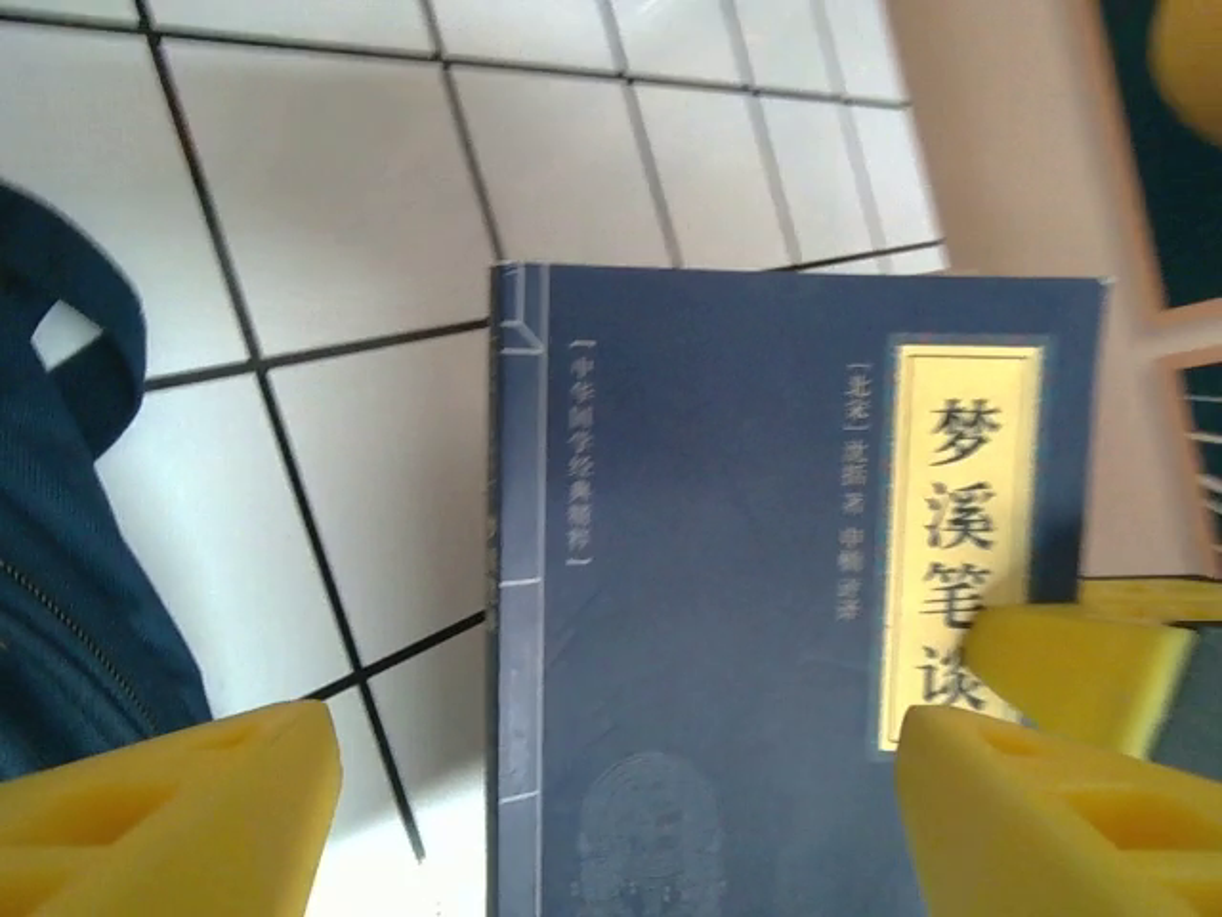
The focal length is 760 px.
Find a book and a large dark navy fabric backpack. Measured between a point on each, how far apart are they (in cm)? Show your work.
Book: pixel (766, 488), depth ≈ 15.9 cm
Large dark navy fabric backpack: pixel (100, 677), depth ≈ 14.8 cm
Offset in the image plane ≈ 13.9 cm
Depth offset = 15.9 − 14.8 = 1.1 cm
Total distance = √(offset in the image plane² + depth offset²) = √(13.9² + 1.1²) = 13.9 cm
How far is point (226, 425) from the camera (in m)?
0.218
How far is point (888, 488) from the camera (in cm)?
16.3
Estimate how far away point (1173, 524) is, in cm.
54.0
